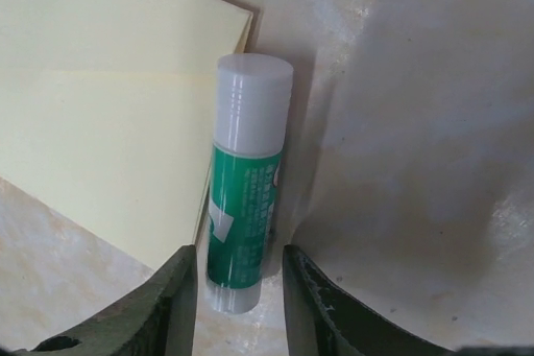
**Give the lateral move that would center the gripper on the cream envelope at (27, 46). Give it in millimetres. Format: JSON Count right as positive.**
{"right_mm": -76}

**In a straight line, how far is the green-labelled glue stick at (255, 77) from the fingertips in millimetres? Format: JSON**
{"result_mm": 63}

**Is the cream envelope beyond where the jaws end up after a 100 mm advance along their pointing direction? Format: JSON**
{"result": false}

